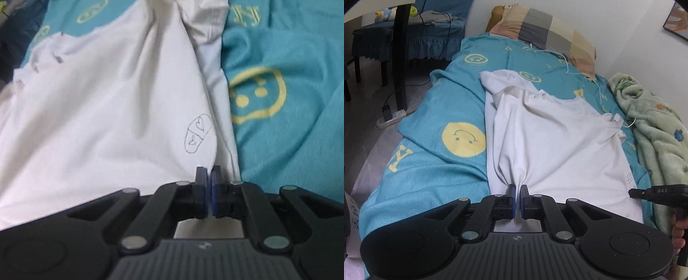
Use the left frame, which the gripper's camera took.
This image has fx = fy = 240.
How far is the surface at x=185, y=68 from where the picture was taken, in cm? 20.4 centimetres
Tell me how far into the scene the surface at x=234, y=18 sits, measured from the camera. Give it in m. 0.263 metres
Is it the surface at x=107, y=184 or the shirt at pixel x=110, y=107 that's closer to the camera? the surface at x=107, y=184
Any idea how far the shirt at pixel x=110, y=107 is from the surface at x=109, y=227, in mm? 174 millimetres
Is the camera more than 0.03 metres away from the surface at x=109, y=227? yep
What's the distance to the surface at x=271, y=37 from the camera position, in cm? 22.3 centimetres
